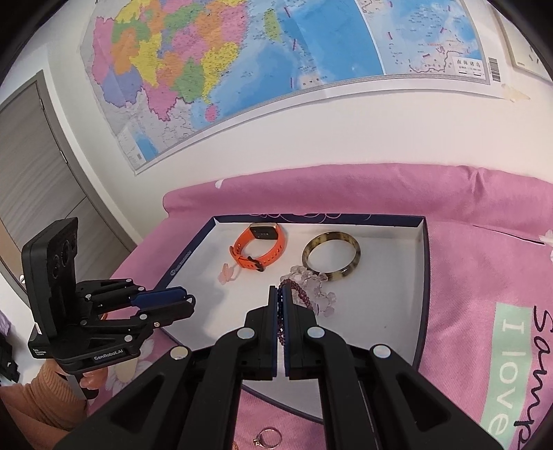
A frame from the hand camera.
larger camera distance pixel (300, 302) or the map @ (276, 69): map @ (276, 69)
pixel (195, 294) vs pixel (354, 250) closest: pixel (354, 250)
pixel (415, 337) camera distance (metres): 0.123
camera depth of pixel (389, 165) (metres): 0.230
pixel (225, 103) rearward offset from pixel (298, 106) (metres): 0.040
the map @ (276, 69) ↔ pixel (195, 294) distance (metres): 0.313
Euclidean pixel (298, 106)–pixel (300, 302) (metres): 0.243
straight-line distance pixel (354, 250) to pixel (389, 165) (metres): 0.123
